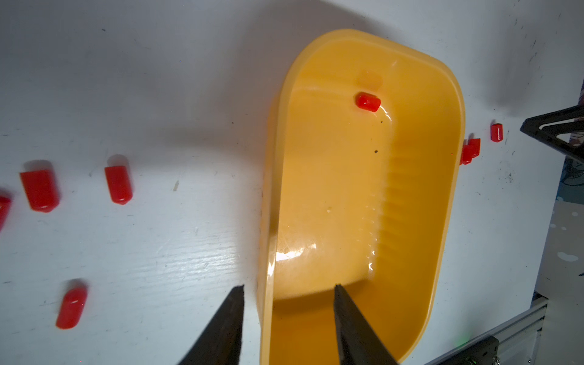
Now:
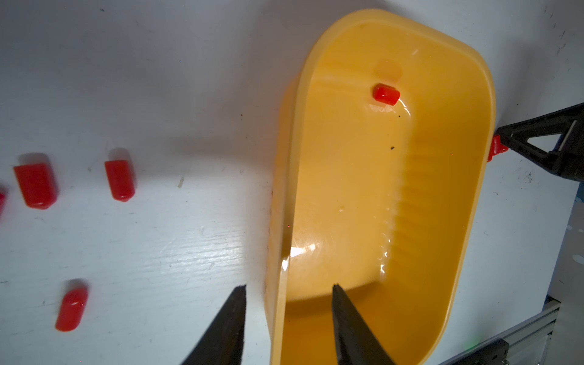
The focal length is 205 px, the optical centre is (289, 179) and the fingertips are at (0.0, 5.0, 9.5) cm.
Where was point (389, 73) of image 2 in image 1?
[370, 82]
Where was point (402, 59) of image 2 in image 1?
[381, 70]
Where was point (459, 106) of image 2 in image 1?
[434, 112]
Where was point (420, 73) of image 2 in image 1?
[397, 83]
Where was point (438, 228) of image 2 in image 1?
[419, 225]
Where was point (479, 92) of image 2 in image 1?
[450, 101]
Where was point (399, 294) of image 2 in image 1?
[386, 290]
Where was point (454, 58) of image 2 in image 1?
[425, 69]
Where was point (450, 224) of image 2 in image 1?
[430, 221]
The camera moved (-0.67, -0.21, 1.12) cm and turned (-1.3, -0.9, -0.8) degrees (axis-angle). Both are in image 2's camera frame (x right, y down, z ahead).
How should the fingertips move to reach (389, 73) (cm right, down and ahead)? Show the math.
Same point in image 1: (370, 82)
Lens distortion: small, but non-square pixels can throw off triangulation
Depth by eye ~ 16.6 cm
Right of the camera ~ 8.2 cm
Down from the camera ~ -8.0 cm
From the fingertips = (right, down, depth) - fingertips = (8.2, -8.0, 16.6) - (0.0, 5.0, 9.5) = (8.2, -13.0, 7.1) cm
Would the fingertips close on that exact spot? no
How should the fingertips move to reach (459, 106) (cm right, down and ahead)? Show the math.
Same point in image 1: (434, 112)
Lens distortion: small
Corrected for the turn = (434, 112) rotated by (1.3, 0.9, 0.8) degrees = (441, 108)
Disparity in x = 441 - 459 = -18 px
Pixels from centre = 441 - 289 = 152 px
Depth = (focal length * move right - pixels from centre * move ahead) / disparity = (205 * (-0.67) - 152 * 1.12) / (-18) = (-137.35 - 170.24) / (-18) = -307.59 / (-18) = 17.1 cm
Right of the camera ~ 14.3 cm
Down from the camera ~ -5.7 cm
From the fingertips = (right, down, depth) - fingertips = (14.3, -5.7, 17.1) - (0.0, 5.0, 9.5) = (14.3, -10.7, 7.6) cm
Would the fingertips close on that exact spot? no
